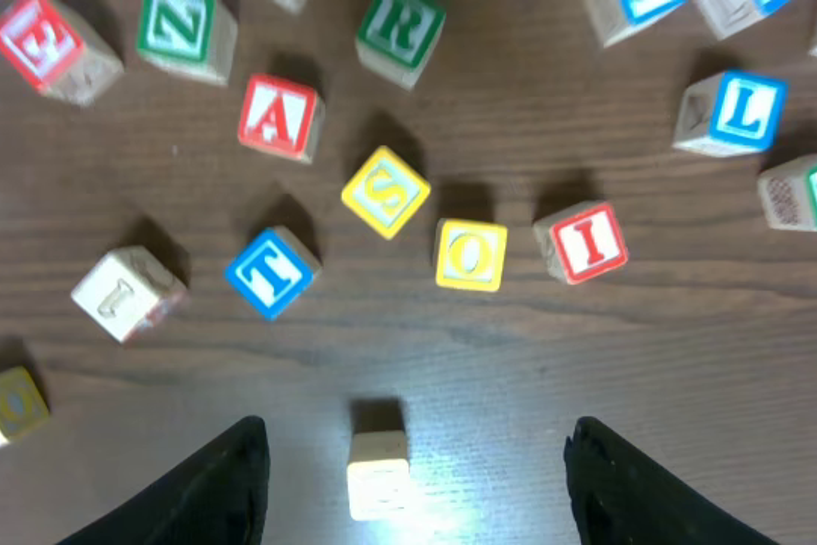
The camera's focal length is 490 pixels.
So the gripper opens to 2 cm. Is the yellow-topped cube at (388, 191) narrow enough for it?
no

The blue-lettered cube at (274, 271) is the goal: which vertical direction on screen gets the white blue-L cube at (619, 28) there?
down

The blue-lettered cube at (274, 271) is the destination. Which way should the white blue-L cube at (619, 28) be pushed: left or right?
left

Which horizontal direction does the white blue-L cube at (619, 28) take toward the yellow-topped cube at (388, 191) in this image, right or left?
left

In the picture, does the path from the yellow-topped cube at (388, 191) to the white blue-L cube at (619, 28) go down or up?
up

